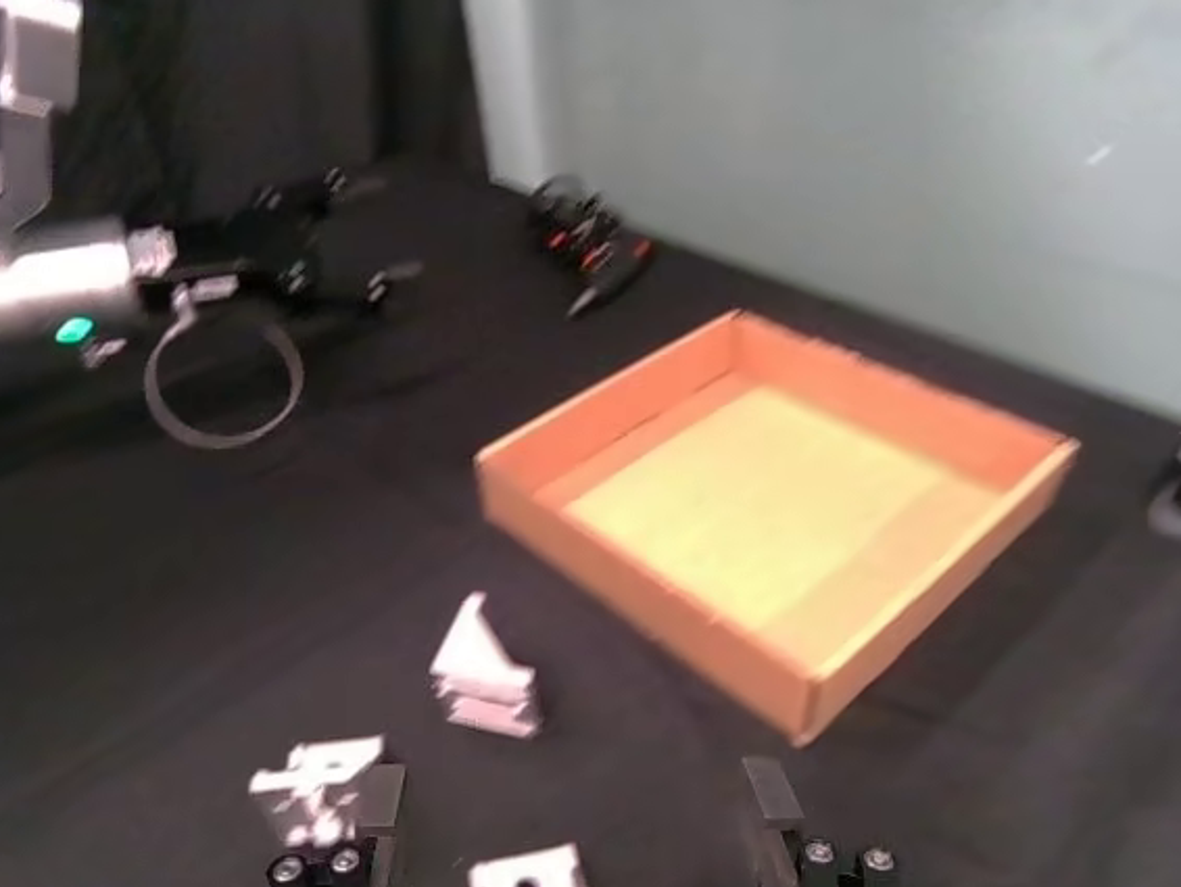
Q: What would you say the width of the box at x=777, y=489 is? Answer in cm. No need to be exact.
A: 20 centimetres
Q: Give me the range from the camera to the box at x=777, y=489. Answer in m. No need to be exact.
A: 0.43 metres
